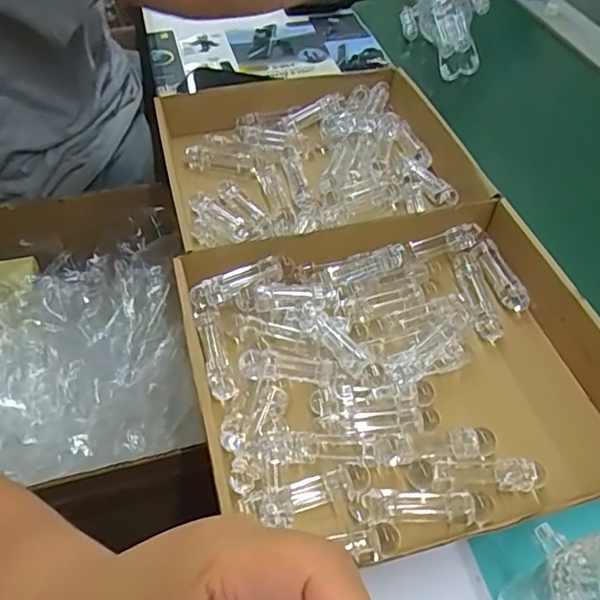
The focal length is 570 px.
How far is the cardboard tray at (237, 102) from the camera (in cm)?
64.0
